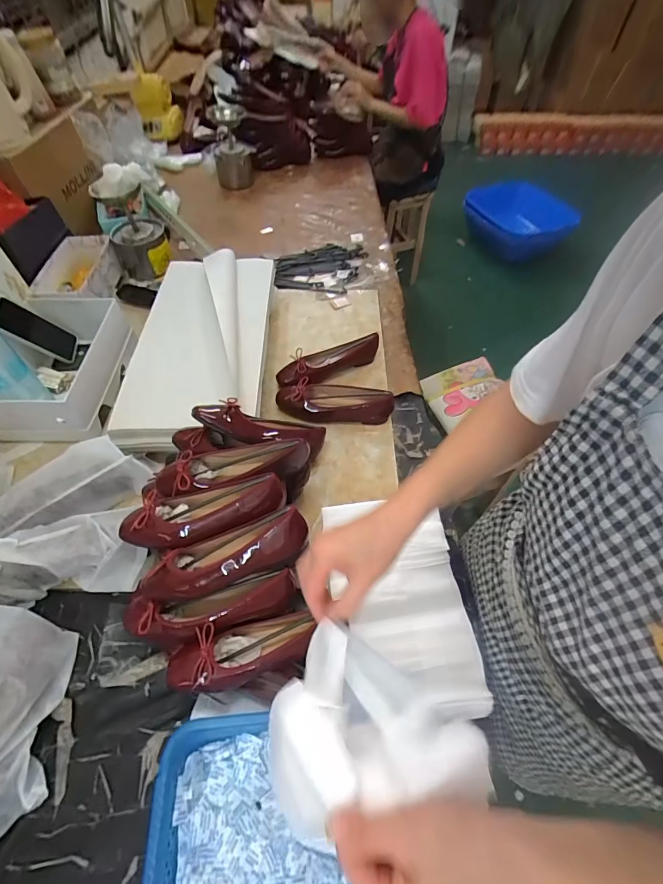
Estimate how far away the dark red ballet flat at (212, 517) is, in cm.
56.8
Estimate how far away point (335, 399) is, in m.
0.784
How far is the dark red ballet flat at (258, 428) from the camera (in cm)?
69.1
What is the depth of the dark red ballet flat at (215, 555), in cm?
53.3
